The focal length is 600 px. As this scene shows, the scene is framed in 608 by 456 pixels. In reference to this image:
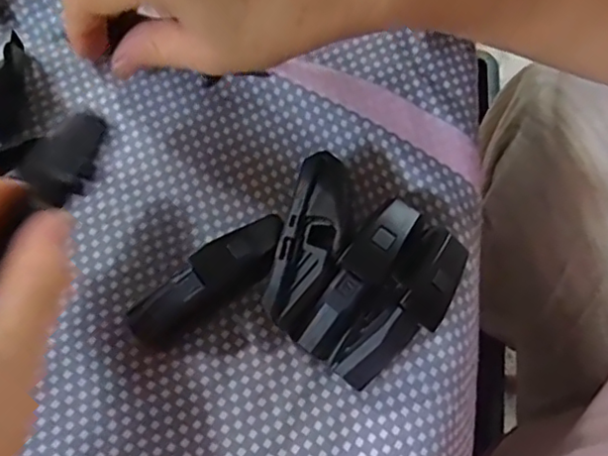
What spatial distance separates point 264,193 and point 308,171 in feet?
0.090

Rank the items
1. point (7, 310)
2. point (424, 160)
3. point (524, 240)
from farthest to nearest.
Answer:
point (524, 240) → point (424, 160) → point (7, 310)

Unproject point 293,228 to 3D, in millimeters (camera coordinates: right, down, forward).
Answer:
(-4, 0, 235)

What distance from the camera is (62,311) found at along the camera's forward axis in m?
0.243

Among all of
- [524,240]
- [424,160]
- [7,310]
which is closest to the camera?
[7,310]

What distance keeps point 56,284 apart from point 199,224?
7.6cm

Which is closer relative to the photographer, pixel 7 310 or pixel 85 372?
pixel 7 310

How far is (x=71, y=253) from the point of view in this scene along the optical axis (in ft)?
0.824

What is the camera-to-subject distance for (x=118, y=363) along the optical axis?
23.8 cm

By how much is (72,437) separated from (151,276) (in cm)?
6.8

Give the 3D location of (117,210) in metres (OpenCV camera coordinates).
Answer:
(-0.080, -0.007, 0.257)

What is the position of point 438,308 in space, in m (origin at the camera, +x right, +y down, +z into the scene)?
(0.050, 0.030, 0.225)

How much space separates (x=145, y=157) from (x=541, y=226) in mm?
240

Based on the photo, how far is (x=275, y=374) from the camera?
9.40 inches

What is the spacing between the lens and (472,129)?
272 millimetres

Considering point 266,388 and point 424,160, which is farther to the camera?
point 424,160

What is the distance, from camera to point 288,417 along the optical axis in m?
0.233

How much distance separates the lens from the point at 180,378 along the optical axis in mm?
236

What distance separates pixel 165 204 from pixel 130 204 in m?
0.015

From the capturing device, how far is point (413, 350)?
0.798ft

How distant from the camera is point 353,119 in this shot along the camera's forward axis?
0.267 metres

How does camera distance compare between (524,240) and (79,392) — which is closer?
(79,392)

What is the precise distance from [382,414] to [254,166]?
4.61 inches
